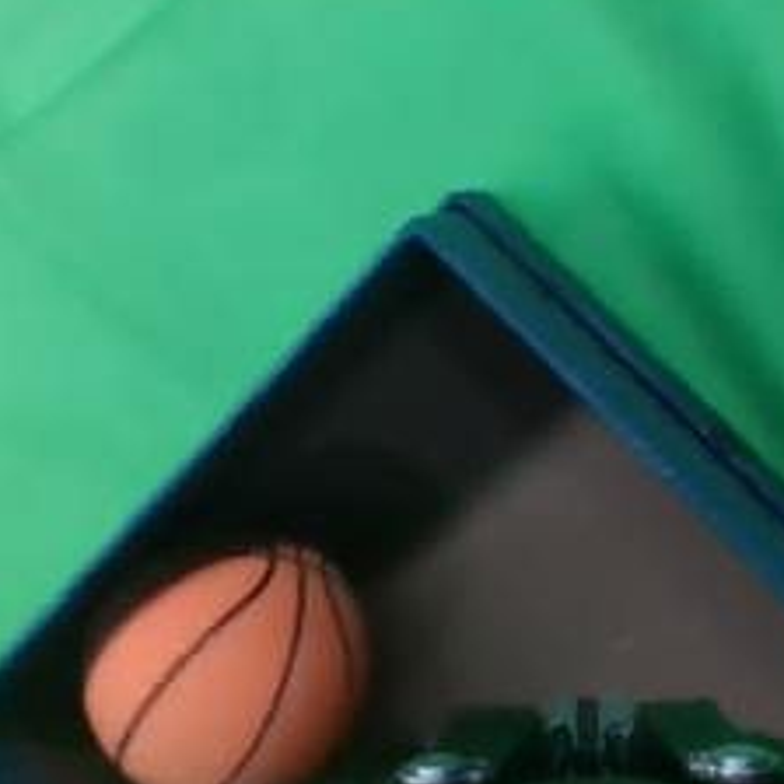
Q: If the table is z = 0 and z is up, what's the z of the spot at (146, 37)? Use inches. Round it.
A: ~0 inches
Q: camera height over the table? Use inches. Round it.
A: ~15 inches
